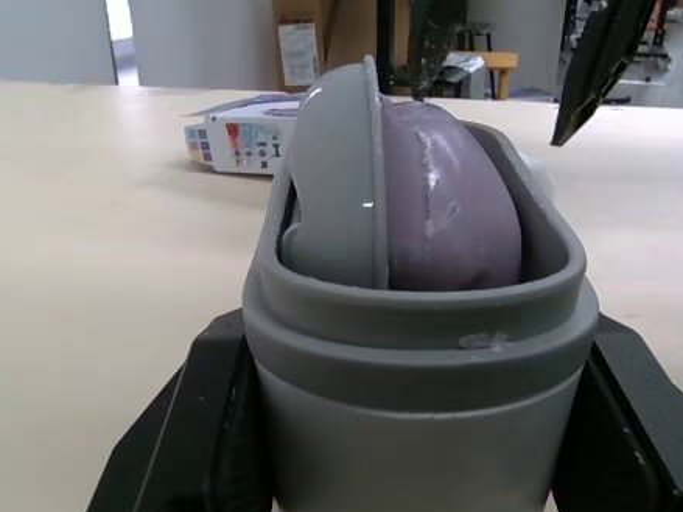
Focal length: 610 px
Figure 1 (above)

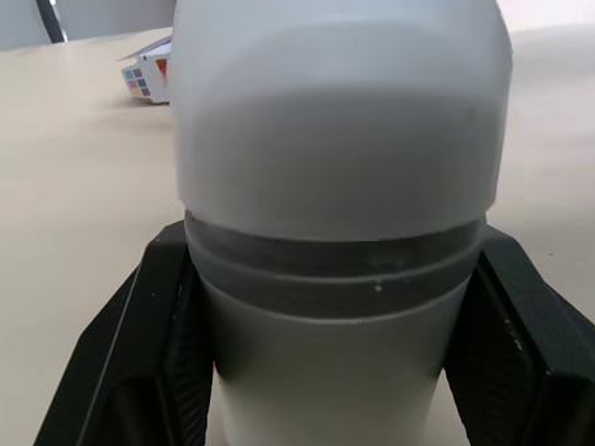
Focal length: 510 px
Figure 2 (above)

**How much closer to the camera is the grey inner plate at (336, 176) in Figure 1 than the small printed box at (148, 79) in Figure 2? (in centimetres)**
27.6 cm

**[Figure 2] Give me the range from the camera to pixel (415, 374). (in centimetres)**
7.5 cm

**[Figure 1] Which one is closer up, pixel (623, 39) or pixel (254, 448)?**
pixel (254, 448)

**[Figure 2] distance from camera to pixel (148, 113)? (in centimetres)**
35.9 cm

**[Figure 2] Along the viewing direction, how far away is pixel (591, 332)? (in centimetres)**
6.4 cm

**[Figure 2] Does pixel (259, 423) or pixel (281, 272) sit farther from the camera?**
pixel (259, 423)

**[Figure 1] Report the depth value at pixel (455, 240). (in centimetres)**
7.1 cm

